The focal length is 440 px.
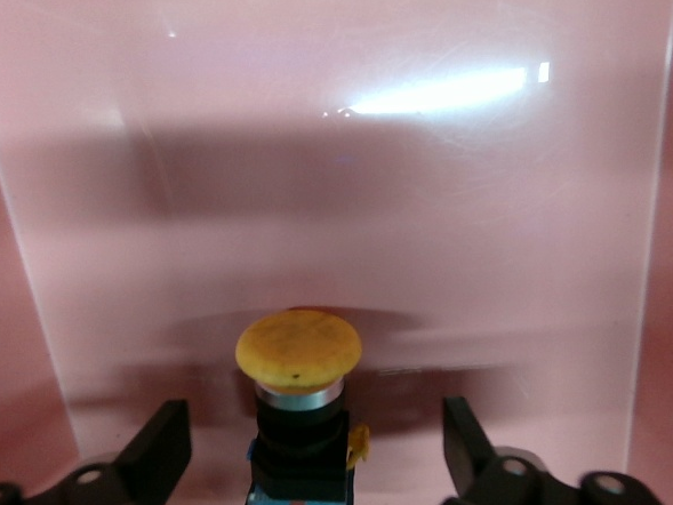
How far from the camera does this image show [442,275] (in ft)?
0.486

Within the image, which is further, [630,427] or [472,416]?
[630,427]

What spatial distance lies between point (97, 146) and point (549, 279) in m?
0.155

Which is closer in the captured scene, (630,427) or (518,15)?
(518,15)

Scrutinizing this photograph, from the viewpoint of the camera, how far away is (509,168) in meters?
0.137

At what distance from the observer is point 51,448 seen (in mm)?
177

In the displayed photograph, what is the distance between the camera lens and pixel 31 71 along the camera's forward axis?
0.139 meters

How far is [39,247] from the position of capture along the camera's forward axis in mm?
155

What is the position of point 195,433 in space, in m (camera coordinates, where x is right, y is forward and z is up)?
(-0.054, 0.172, -0.070)

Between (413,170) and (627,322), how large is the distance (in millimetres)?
90

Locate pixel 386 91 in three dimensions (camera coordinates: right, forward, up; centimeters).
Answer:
(1.5, 13.4, 4.9)

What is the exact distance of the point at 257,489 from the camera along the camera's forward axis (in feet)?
0.480

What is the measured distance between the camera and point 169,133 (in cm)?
14.1

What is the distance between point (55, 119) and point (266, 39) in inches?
2.88

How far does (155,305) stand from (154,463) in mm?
54

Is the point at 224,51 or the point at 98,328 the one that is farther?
the point at 98,328

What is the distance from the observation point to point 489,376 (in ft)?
0.515
